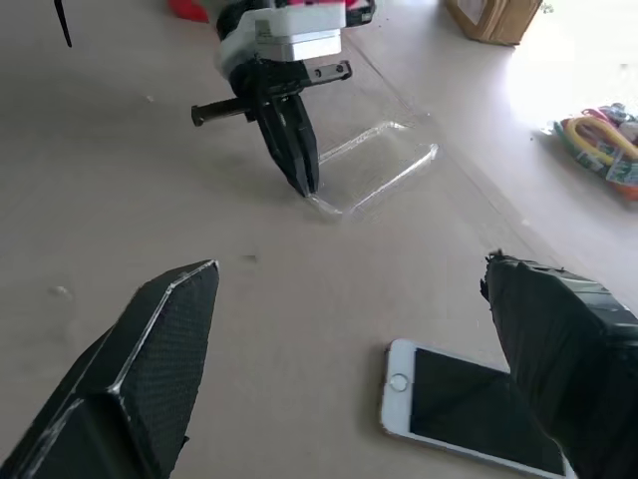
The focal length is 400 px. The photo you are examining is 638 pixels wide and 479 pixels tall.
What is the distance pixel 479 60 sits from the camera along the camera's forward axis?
1.706ft

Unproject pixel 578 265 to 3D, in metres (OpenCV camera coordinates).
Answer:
(0.215, 0.022, 0.317)

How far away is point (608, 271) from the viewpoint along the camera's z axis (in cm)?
31.8

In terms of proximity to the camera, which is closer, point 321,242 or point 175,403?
point 175,403

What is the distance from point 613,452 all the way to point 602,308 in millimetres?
22

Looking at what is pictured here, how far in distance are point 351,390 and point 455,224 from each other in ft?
0.56

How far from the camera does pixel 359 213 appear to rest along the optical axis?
1.023 feet

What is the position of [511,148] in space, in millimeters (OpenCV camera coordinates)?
(205, -95, 406)

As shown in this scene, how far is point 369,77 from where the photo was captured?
0.44 meters

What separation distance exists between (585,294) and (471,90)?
45.9 cm

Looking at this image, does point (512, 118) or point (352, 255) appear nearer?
point (352, 255)

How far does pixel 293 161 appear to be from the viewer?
0.950 ft

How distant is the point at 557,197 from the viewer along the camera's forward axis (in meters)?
0.37

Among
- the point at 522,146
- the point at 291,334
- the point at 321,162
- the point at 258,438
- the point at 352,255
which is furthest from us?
the point at 522,146

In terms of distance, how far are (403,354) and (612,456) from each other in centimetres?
18.0

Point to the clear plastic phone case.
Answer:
(375, 165)

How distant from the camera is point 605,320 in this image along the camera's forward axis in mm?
63

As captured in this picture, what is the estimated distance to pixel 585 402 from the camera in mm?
64
